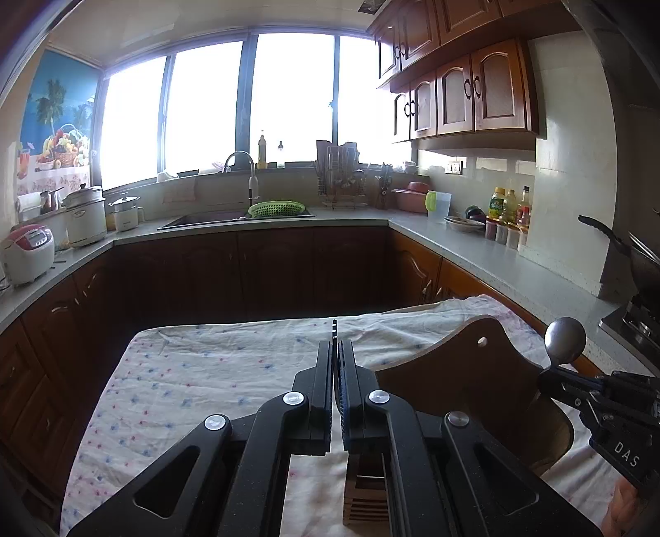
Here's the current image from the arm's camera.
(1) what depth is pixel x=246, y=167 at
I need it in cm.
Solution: 143.4 centimeters
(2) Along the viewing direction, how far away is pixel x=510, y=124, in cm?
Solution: 60.9 centimeters
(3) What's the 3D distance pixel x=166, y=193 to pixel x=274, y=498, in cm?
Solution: 182.3 centimeters
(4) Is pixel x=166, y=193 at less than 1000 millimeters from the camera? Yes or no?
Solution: no
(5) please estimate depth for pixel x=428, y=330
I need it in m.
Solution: 0.422 meters
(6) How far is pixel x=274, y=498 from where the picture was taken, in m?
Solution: 0.040 meters
